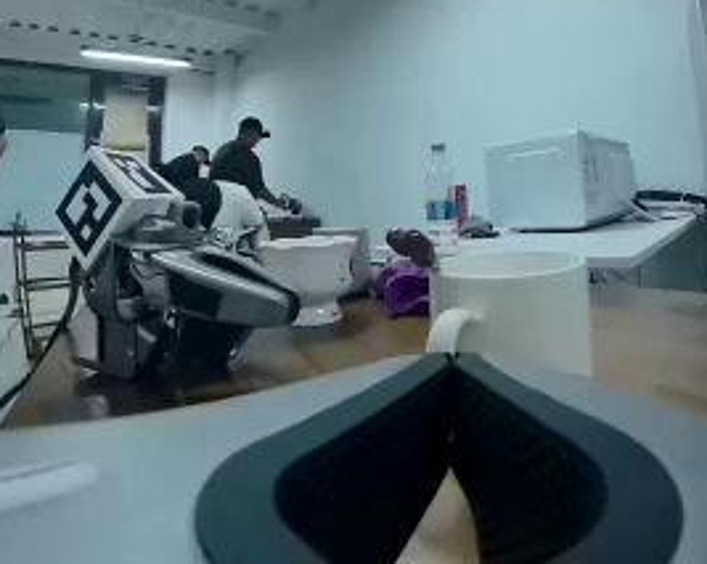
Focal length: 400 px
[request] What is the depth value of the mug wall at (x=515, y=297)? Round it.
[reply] approximately 15cm
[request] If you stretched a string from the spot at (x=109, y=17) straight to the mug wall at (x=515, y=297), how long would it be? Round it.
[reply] approximately 511cm
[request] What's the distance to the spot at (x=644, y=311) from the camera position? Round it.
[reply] approximately 33cm
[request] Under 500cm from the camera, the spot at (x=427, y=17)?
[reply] yes
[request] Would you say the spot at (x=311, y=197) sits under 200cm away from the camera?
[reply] no
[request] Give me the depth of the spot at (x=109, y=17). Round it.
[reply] approximately 353cm
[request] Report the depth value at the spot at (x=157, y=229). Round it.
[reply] approximately 29cm
